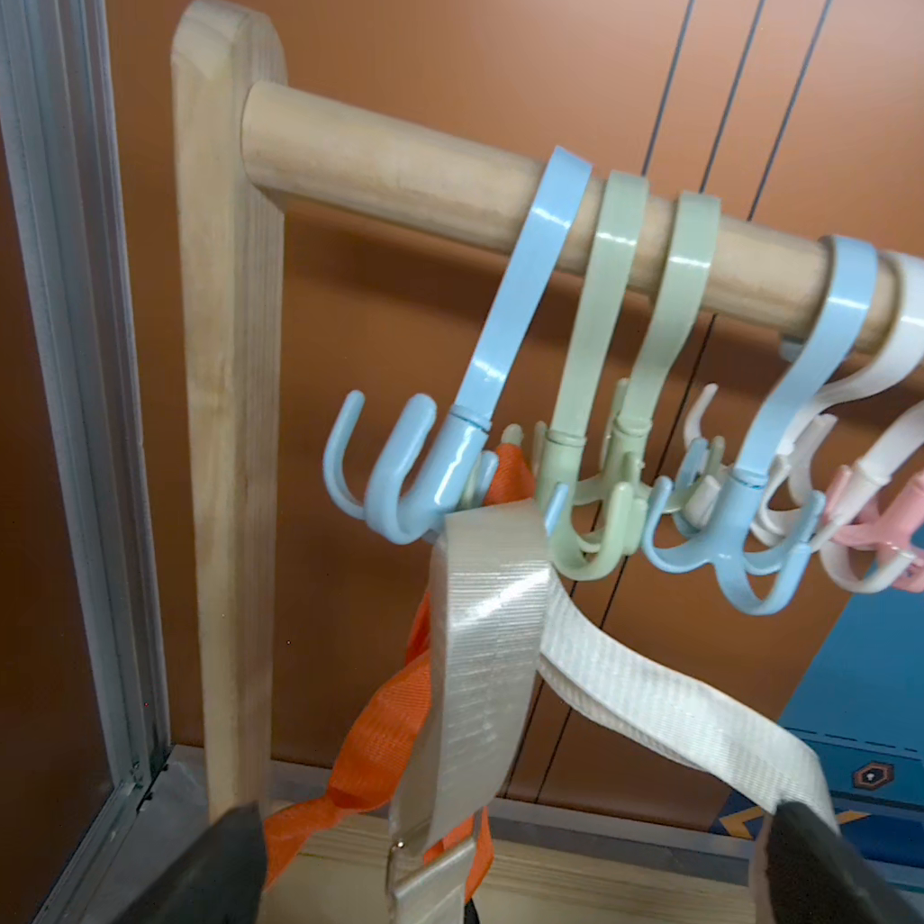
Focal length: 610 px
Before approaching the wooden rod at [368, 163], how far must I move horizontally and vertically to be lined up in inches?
Left 1.8 inches, up 3.5 inches.
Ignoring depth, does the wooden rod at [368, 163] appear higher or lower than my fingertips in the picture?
Higher.
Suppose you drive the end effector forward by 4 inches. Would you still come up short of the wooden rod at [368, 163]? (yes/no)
Yes.
